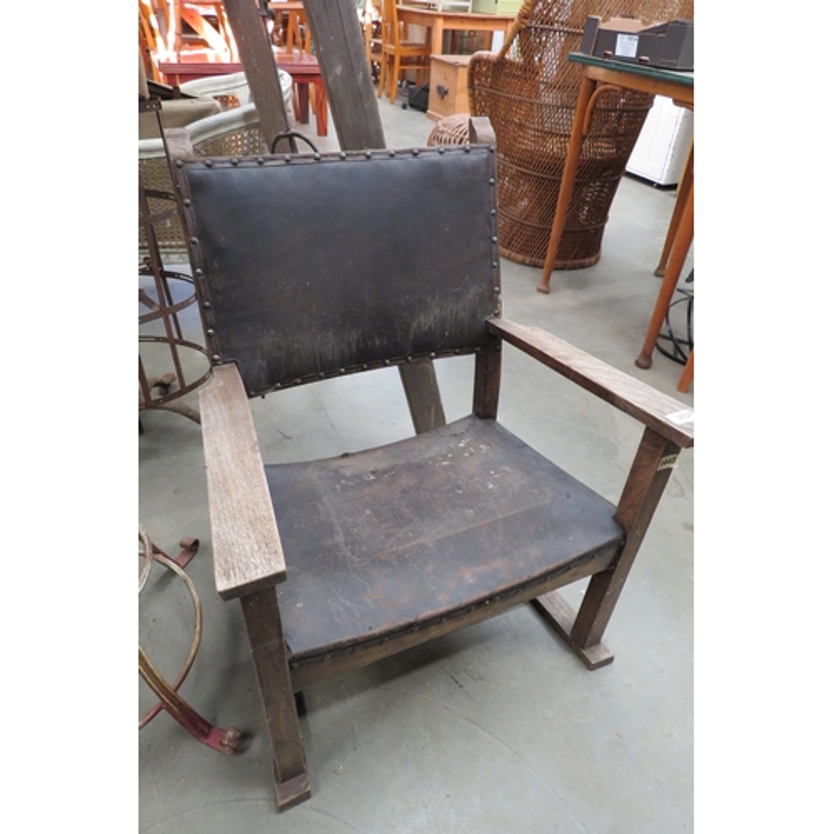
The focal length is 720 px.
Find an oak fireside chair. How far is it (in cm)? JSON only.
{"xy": [416, 489], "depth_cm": 125.4}
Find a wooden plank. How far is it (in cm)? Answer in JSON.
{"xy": [237, 491], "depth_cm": 96.3}
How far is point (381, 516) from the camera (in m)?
1.199
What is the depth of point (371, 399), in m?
2.087
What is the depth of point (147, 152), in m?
1.768
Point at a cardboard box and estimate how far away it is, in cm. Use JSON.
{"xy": [641, 42], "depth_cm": 200.8}
